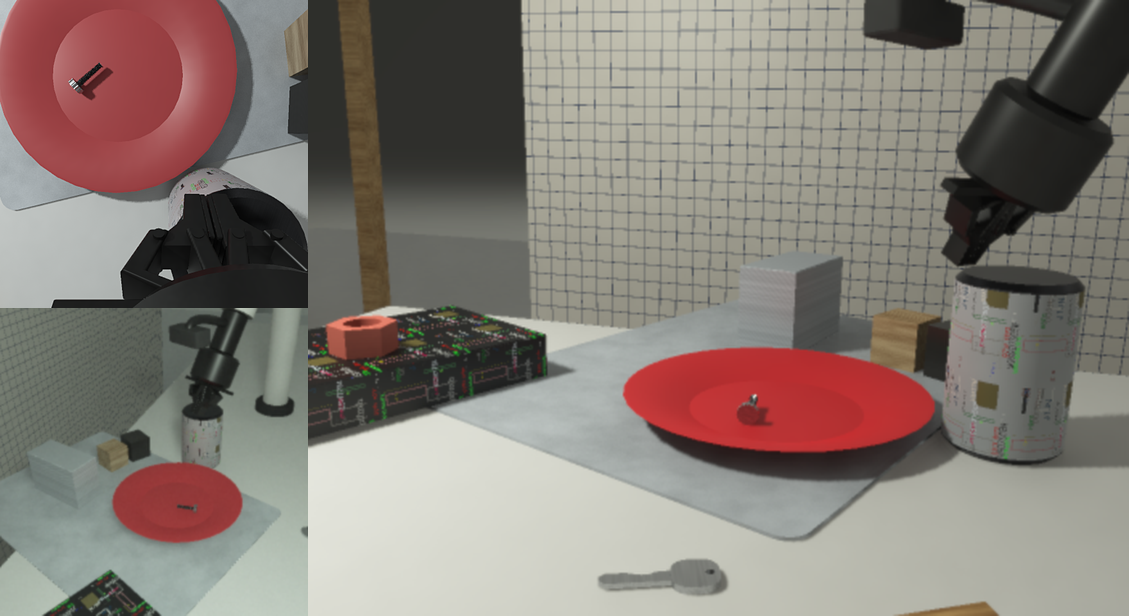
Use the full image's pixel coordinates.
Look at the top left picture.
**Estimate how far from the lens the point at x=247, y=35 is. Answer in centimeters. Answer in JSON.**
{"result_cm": 23.1}

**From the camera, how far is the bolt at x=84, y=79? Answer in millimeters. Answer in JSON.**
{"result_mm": 227}

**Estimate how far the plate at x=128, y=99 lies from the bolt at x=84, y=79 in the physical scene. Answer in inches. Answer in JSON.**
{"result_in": 1.7}

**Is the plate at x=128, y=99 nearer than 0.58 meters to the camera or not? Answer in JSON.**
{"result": true}

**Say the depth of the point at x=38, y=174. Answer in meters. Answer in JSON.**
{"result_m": 0.248}

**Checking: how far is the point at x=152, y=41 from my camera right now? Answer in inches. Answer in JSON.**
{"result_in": 9.1}

